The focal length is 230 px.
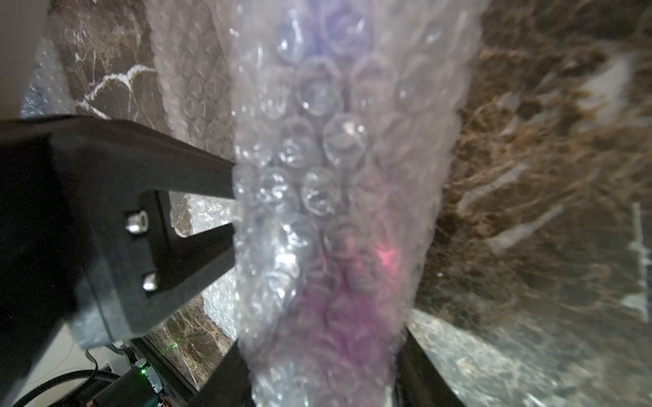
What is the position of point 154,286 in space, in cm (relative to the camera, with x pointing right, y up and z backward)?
(-6.3, -2.9, -8.4)

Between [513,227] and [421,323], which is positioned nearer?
[513,227]

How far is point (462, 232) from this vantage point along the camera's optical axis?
0.282 ft

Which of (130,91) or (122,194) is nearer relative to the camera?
(122,194)

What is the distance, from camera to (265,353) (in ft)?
0.231

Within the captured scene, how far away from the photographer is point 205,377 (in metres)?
0.265

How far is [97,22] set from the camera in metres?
0.177

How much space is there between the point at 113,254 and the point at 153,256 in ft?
0.037

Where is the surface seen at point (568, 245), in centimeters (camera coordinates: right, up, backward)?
(7.7, -1.3, -7.1)

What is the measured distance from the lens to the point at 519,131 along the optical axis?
0.070 metres

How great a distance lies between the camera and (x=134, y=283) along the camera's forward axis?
0.079 metres

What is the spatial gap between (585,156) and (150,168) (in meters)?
0.130

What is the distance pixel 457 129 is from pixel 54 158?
120 mm

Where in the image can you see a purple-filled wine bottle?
(353,310)

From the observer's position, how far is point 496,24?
2.63 inches

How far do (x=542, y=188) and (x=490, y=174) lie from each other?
1.4 centimetres

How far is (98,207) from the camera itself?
69 millimetres

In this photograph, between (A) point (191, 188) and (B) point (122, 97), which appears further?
(B) point (122, 97)
